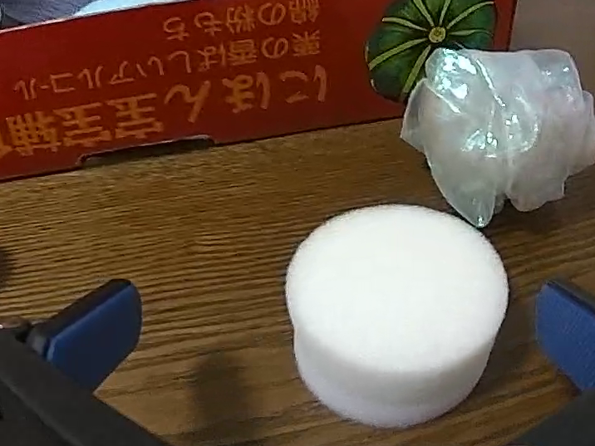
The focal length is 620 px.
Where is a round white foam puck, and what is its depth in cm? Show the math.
Location: (396, 325)
Edges: (292, 331), (508, 298)
Size in pixels = sqrt((508 - 292)^2 + (331 - 298)^2) = 219 px
Physical size ≈ 5.6 cm
Depth = focal length * physical size / size in pixels = 620 * 5.6 / 219 = 15.9 cm
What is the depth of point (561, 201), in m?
0.23
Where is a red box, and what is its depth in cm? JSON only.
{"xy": [145, 84], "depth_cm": 23.1}
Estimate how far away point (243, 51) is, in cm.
23.4
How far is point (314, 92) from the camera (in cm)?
25.4
